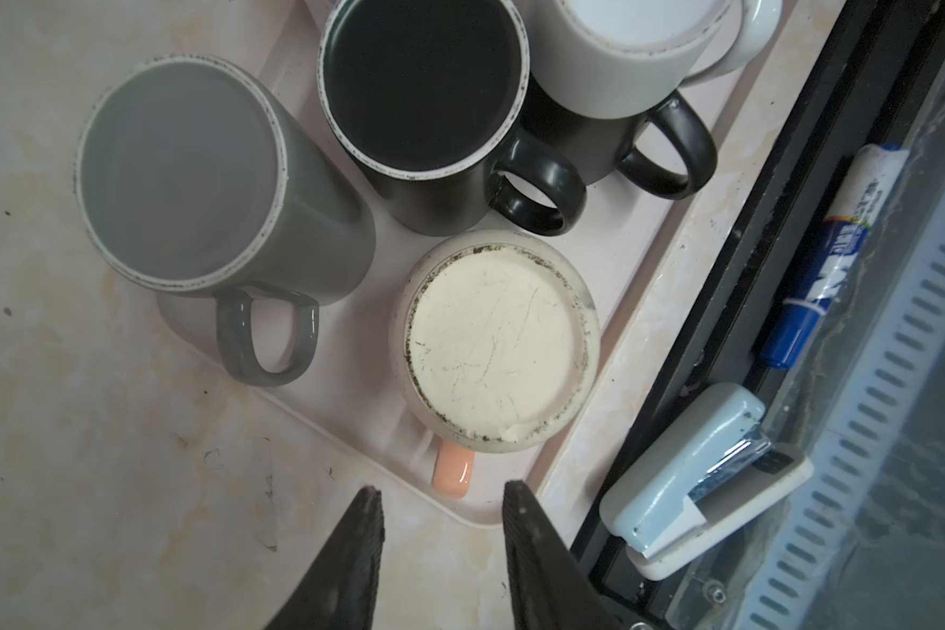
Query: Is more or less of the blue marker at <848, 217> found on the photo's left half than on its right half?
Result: Less.
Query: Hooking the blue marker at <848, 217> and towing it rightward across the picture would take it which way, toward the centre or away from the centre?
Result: Away from the centre.
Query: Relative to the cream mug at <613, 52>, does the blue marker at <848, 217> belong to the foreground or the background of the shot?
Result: The background.
